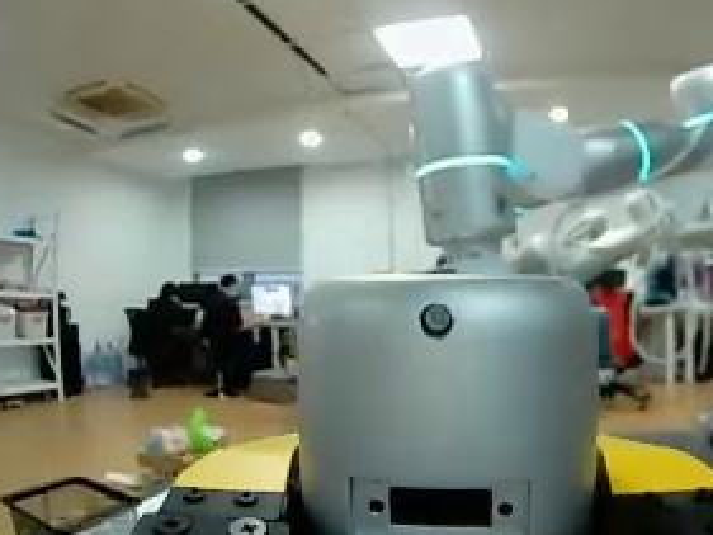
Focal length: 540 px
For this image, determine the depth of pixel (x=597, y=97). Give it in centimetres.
391cm
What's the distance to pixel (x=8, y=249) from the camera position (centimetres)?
429cm
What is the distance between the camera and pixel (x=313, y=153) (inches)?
217in
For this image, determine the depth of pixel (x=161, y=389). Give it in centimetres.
519cm
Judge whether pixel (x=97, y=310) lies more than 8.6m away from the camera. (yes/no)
no
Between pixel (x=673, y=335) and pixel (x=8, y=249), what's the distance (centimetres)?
611cm
